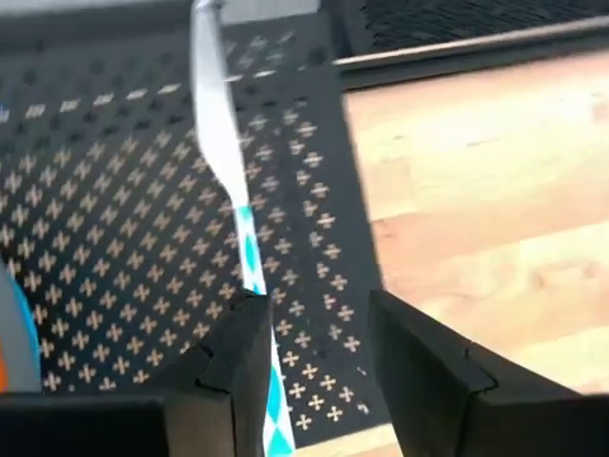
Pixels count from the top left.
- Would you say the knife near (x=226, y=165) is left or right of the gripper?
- Left.
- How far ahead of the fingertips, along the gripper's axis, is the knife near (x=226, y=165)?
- 10.1 centimeters.
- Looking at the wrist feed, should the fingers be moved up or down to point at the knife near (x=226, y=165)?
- Up.
